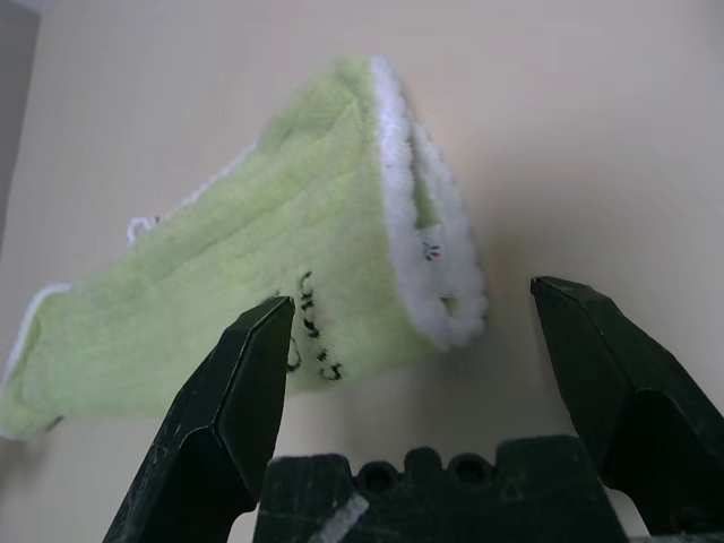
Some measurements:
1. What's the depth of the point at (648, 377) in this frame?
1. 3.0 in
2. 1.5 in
1
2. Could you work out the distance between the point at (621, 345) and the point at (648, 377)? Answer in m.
0.009 m
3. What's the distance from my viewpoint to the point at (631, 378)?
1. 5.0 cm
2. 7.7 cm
2
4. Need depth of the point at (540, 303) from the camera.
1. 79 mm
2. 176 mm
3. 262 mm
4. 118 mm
4
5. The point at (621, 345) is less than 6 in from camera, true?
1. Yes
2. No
1
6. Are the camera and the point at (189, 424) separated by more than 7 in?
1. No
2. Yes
1
